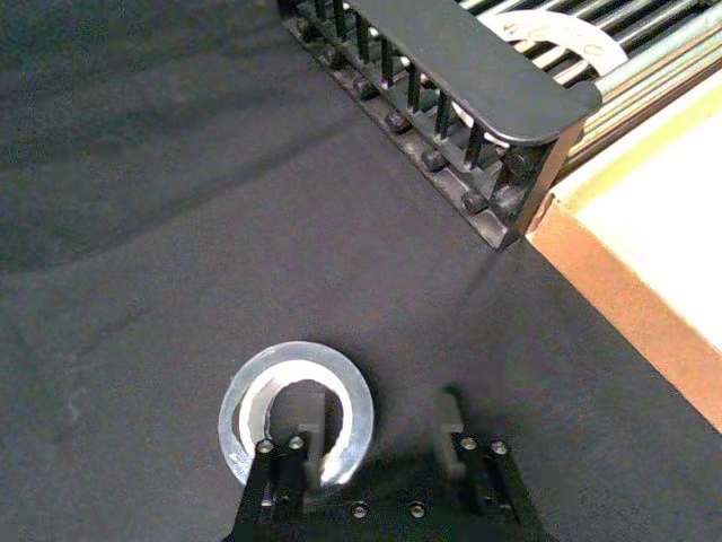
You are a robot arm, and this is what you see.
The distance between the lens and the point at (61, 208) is 9.7 inches.
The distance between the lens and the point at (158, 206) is 9.5 inches.
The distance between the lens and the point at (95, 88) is 11.1 inches.
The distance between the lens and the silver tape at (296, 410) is 7.4 inches.
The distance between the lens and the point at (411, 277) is 8.4 inches.
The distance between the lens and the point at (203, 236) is 9.1 inches.
